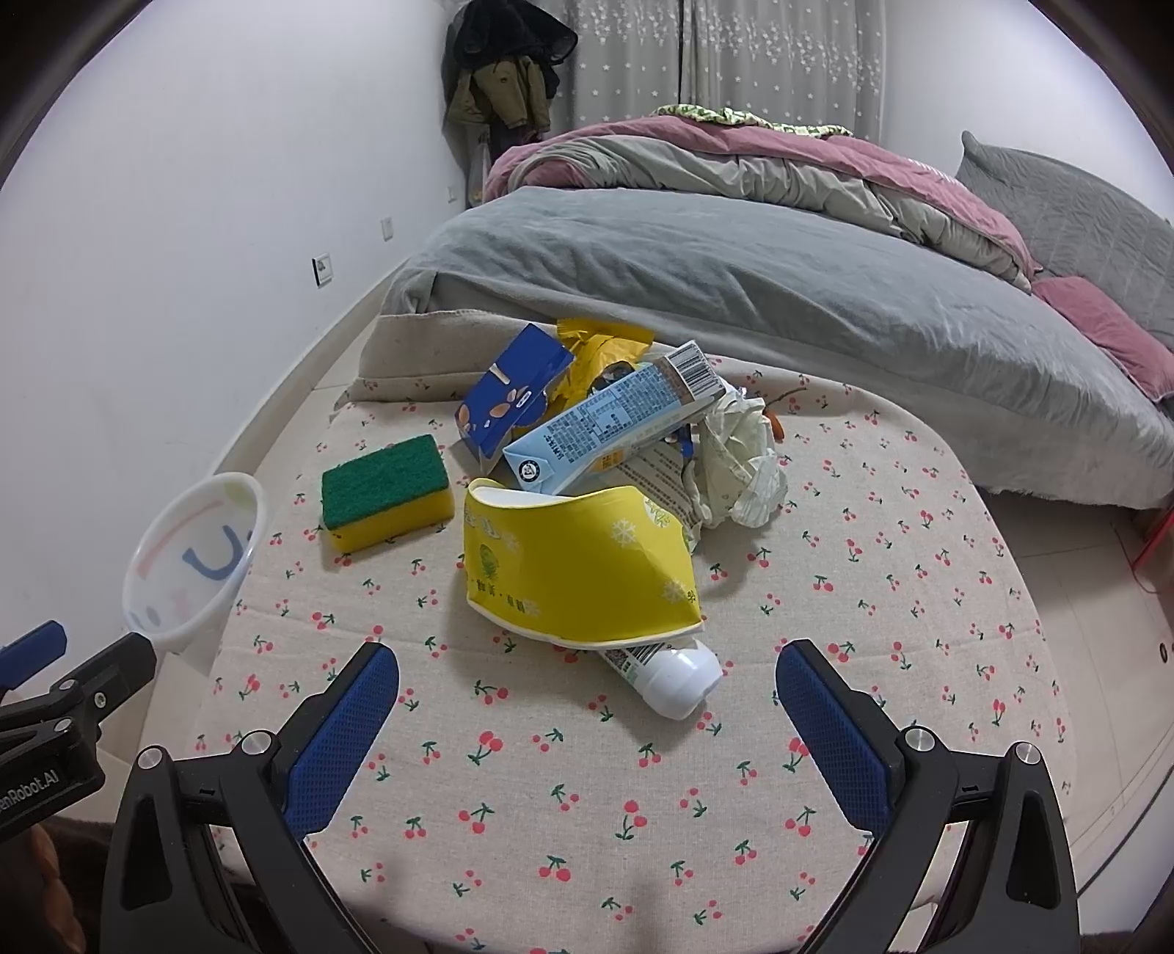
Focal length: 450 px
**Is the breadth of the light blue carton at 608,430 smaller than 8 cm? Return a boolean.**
True

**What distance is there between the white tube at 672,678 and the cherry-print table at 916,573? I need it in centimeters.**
19.9 cm.

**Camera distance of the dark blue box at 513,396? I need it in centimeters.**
29.5 cm.

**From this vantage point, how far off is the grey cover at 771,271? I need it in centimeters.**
35.8 cm.

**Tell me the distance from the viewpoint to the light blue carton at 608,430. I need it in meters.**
0.217 m.

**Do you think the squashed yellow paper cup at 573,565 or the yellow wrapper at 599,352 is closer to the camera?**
The squashed yellow paper cup.

